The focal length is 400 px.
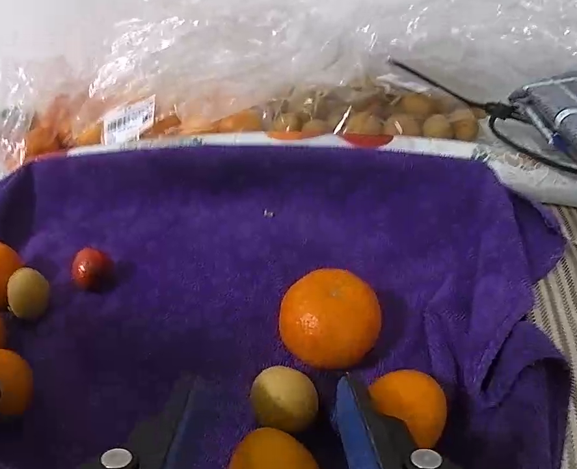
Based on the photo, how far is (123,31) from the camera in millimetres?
325

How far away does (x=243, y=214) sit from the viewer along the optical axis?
0.762 ft

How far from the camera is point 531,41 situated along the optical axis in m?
0.20

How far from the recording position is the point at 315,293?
0.15 meters

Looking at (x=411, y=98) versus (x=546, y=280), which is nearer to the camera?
(x=546, y=280)

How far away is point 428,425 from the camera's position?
10.9 centimetres

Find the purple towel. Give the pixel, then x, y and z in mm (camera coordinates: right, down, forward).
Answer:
(326, 227), at (20, -4, 214)

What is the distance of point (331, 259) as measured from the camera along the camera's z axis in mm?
197

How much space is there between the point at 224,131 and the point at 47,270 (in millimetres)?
154

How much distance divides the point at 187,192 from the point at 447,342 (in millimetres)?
174

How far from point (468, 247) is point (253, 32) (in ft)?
0.75

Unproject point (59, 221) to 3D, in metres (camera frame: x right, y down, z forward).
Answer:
(-0.164, -0.013, 0.257)

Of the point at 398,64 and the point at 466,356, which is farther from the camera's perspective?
the point at 398,64

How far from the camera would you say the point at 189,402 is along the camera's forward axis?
0.09 meters

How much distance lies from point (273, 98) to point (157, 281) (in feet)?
0.53

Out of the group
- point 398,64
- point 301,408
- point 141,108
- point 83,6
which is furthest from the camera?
point 83,6

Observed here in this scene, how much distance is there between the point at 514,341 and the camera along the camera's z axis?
117 mm

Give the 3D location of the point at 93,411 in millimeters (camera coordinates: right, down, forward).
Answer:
(-84, 75, 146)
